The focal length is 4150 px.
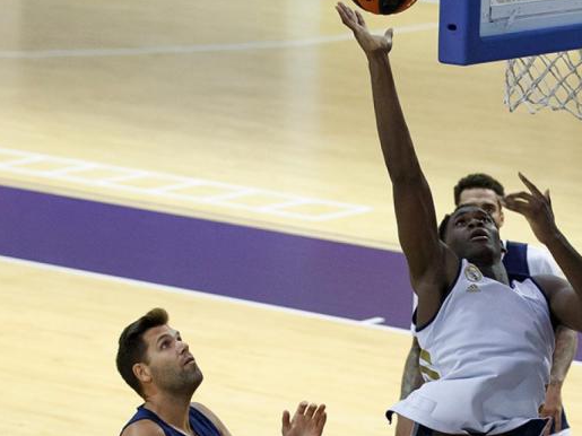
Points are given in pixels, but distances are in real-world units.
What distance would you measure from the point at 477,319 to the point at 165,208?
13.9m

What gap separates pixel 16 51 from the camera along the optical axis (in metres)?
35.8

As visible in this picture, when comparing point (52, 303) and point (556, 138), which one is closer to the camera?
point (52, 303)

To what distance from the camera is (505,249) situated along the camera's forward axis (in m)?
12.6

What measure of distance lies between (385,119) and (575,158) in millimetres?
17618

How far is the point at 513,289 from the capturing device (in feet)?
39.4

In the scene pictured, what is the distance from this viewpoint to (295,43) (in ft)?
123

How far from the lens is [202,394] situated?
18.7m

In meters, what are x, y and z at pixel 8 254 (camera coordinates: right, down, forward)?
(-1.59, 0.21, 23.35)

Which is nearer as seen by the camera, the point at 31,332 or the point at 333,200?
the point at 31,332

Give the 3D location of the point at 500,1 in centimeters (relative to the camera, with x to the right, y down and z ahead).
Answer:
(61, -63, 1217)

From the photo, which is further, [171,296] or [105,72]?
[105,72]

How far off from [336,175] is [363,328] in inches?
254

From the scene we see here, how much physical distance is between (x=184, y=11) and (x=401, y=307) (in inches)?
754

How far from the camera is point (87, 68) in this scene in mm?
34610

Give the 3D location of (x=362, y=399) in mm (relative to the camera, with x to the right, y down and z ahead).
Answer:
(321, 818, 18696)

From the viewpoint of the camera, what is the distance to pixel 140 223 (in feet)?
81.4

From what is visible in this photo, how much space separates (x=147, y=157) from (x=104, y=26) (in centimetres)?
1070

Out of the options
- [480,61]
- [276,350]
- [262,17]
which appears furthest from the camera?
[262,17]

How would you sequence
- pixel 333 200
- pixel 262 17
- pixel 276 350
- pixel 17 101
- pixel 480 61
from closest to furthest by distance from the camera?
1. pixel 480 61
2. pixel 276 350
3. pixel 333 200
4. pixel 17 101
5. pixel 262 17

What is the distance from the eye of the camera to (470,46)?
38.1ft

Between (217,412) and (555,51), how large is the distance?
592 centimetres

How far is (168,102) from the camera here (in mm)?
31983
